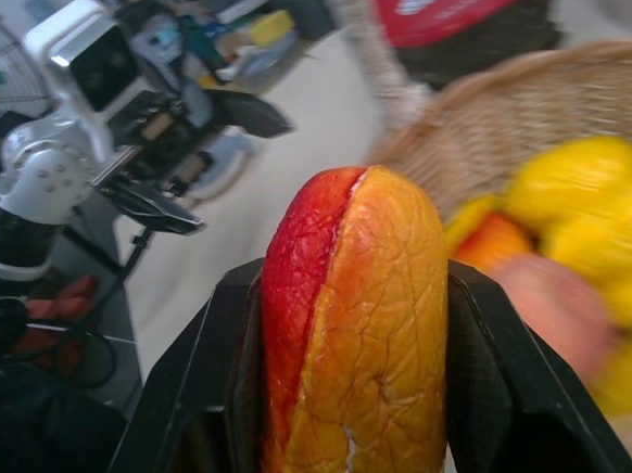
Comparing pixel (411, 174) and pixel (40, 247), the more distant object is pixel (40, 247).
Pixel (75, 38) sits 210 mm from the camera.
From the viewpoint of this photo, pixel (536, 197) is 228 mm away.
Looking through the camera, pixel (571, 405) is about 57 mm away.
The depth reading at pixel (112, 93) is 233 mm.
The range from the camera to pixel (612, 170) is 213 mm.
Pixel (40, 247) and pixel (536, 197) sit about 332 mm from each other.
